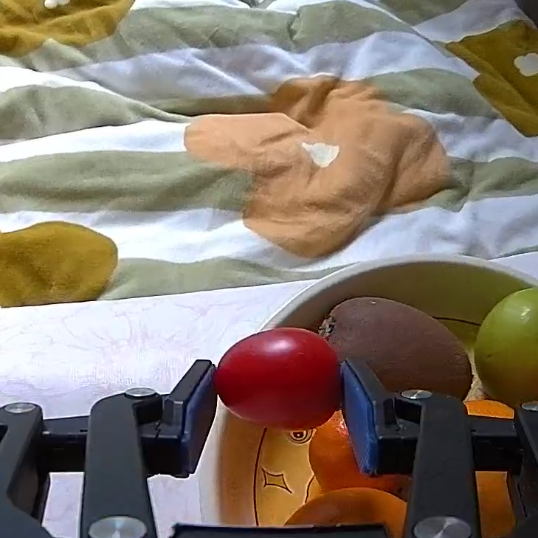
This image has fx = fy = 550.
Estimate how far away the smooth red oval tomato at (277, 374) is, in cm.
15.6
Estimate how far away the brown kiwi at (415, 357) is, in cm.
22.9
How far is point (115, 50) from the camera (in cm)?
64.9
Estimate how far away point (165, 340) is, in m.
0.26
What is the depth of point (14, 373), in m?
0.23
